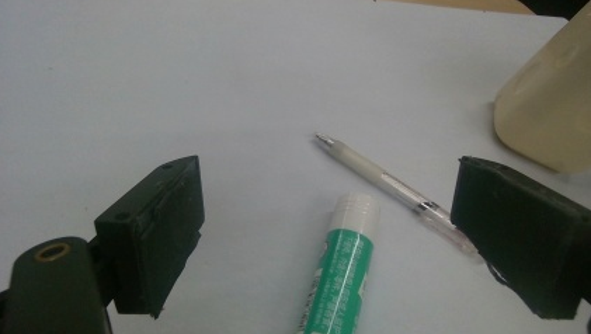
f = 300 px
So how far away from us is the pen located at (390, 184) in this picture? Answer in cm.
Approximately 20.1 centimetres.

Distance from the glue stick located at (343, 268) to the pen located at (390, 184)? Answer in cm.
My estimate is 8.1 centimetres.

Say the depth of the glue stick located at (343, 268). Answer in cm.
I'd estimate 14.2 centimetres.

